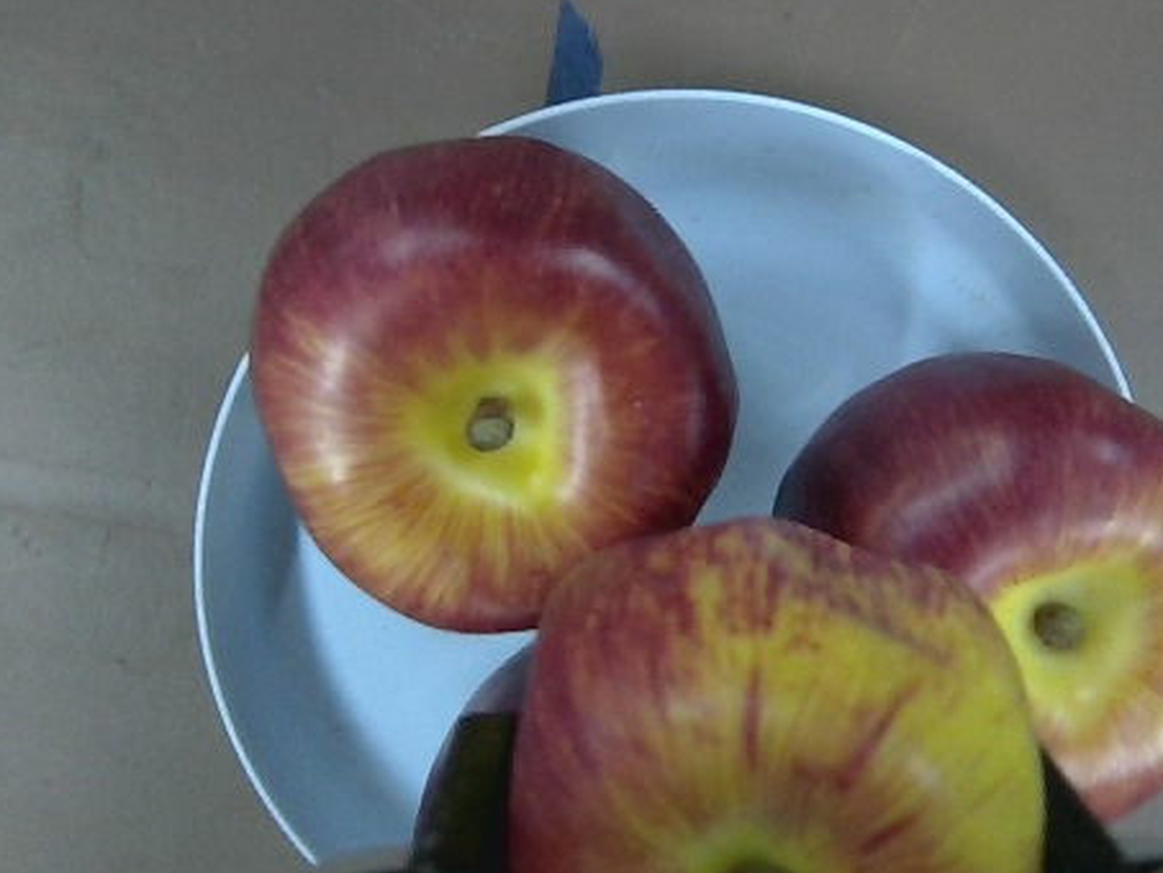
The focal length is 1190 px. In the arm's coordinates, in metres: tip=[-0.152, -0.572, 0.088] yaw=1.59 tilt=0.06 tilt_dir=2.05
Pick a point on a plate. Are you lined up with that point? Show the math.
Plate: pixel (853, 258)
Going straight down, the gripper lands at: (738, 774)
Error right in the picture: about 0.032 m
Error up in the picture: about 0.068 m
Picture right, in the arm's axes = (cos(yaw), sin(yaw)) = (cos(1.59), sin(1.59)) = (-0.019, 1.000)
Picture up, in the arm's axes = (-sin(yaw), cos(yaw)) = (-1.000, -0.019)
Move = error right * picture right + error up * picture up = 0.032 * (-0.019, 1.000) + 0.068 * (-1.000, -0.019) = (-0.069, 0.031) m
New position = tip + move = (-0.152, -0.572) + (-0.069, 0.031) = (-0.221, -0.541) m
Length of the move = sqrt((-0.069)^2 + 0.031^2) = 0.076 m
Lined up (within 0.02 m)? 0.076 >= 0.02, so no
